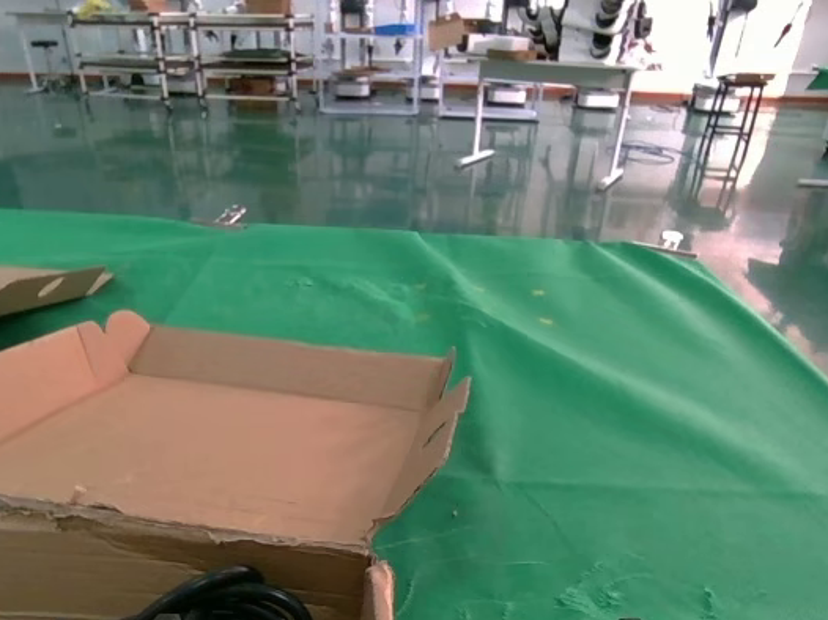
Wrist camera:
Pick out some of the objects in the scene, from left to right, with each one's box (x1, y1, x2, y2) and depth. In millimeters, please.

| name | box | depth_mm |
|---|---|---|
| cardboard box | [228, 76, 283, 113] | 4744 |
| metal shelf rack | [315, 0, 425, 116] | 4541 |
| cardboard box | [427, 13, 468, 52] | 3135 |
| metal shelf rack | [436, 52, 543, 123] | 4133 |
| white folding table | [457, 58, 638, 190] | 2614 |
| black stool | [697, 72, 774, 178] | 3576 |

